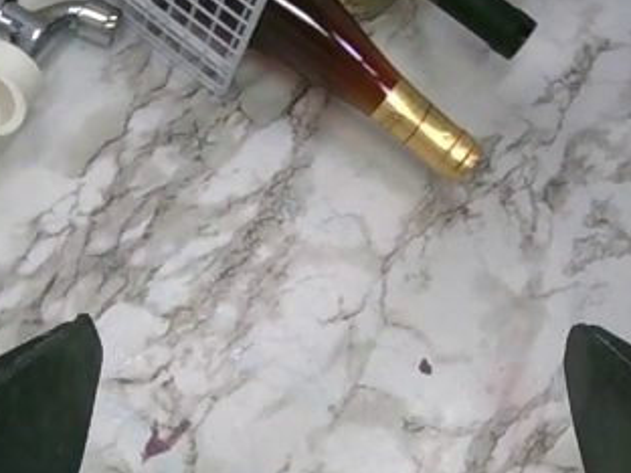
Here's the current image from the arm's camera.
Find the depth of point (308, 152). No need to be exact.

Approximately 47 cm.

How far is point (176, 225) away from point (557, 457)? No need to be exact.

Approximately 25 cm.

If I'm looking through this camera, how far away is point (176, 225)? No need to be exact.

Approximately 43 cm.

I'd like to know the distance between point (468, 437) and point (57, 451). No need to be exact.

Approximately 33 cm.

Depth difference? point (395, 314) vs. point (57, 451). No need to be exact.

Approximately 31 cm.

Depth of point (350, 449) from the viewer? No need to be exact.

Approximately 41 cm.

